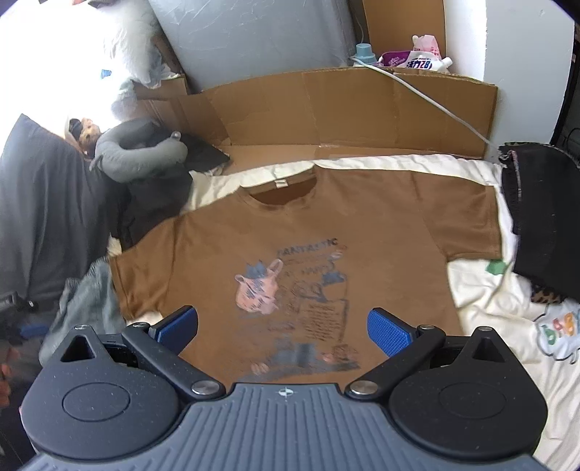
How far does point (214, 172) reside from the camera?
29.25 inches

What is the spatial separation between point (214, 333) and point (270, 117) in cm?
57.2

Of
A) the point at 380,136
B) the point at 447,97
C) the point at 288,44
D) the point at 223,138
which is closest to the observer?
the point at 447,97

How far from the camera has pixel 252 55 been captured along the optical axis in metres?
0.56

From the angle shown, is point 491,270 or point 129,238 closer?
point 491,270

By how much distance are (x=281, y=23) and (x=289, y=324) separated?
0.65 m

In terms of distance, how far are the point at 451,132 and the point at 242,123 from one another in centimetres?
57.5

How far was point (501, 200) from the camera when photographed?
443mm

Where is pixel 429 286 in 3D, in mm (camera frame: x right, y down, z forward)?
(243, 67, 421)

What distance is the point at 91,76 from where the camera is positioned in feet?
1.86

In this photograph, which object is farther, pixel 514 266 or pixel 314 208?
pixel 314 208

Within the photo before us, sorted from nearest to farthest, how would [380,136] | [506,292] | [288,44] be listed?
[506,292] → [288,44] → [380,136]

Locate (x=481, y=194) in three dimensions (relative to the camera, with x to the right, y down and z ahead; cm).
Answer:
(41.7, -11.7, 46.9)

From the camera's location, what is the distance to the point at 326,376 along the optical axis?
1.284 feet

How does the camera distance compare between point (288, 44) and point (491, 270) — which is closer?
point (491, 270)

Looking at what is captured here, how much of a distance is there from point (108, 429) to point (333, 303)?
1.442 feet

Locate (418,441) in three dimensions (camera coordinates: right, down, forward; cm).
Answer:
(2.5, 3.8, 3.8)

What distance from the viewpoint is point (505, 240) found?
0.41 m

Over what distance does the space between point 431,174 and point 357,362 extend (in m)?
0.42

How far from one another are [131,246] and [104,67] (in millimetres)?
570

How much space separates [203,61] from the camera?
594mm

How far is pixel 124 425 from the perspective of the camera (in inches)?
1.52

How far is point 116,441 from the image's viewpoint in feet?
0.11
